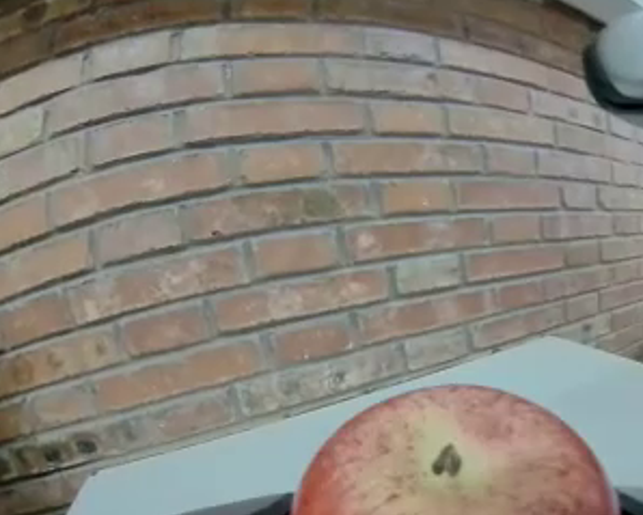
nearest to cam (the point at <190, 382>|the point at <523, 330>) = The point at <190, 382>.
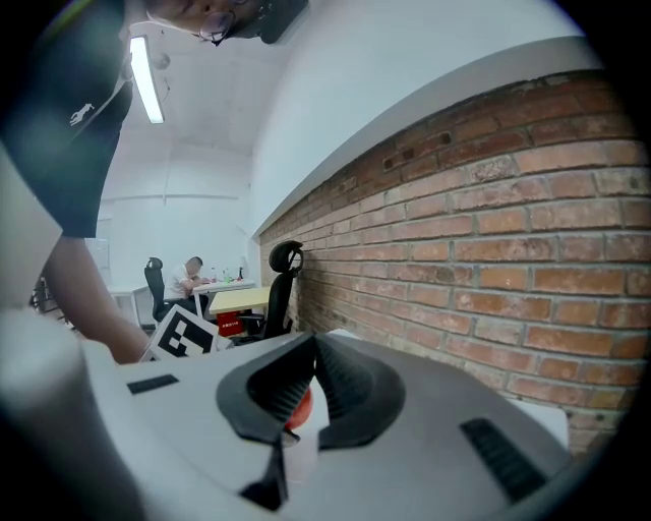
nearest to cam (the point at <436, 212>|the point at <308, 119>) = The point at <436, 212>.
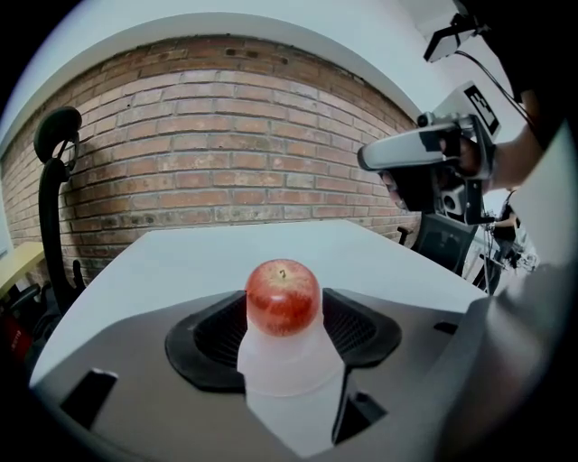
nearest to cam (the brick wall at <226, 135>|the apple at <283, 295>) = The apple.
